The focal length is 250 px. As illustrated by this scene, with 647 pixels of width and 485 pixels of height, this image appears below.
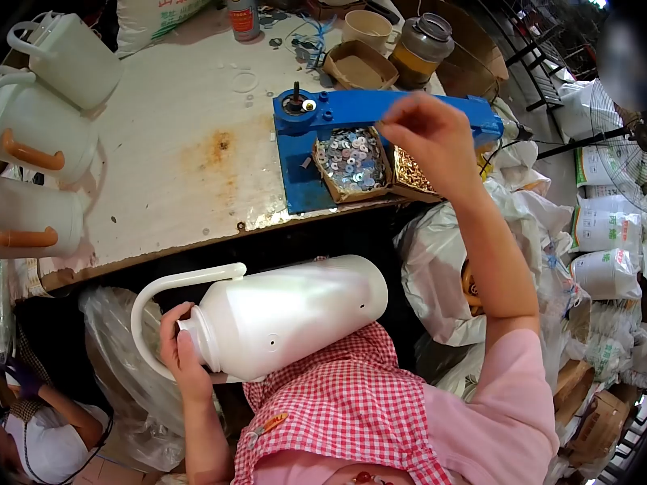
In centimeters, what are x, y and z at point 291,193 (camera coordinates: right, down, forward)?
(-5.4, -8.4, 41.9)

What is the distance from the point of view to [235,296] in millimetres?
297

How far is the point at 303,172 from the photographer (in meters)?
0.423

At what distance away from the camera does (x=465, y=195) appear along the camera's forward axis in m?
0.226

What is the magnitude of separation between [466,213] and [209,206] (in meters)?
0.404

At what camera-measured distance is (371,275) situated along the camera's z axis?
0.432m

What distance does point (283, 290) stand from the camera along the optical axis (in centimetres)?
33.4

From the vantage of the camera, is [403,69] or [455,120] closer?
[455,120]

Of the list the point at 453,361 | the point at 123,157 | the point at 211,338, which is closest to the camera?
the point at 211,338

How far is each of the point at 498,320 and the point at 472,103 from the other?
1.107 feet

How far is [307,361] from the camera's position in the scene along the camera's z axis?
0.415 meters

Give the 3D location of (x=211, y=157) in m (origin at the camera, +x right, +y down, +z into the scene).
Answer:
(-0.208, -0.162, 0.416)

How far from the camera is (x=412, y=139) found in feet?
0.700

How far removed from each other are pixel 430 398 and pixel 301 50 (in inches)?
26.45

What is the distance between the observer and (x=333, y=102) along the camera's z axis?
0.888ft

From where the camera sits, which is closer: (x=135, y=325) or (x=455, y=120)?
(x=455, y=120)

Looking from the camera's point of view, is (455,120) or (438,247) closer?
(455,120)

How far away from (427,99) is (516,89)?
8.072 ft

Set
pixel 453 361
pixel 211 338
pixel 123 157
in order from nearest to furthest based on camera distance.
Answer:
1. pixel 211 338
2. pixel 123 157
3. pixel 453 361

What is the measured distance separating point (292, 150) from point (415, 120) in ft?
0.775

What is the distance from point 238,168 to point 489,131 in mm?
435

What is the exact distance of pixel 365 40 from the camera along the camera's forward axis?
41.9cm

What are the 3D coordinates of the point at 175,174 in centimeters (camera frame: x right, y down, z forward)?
(-28.4, -13.4, 40.6)
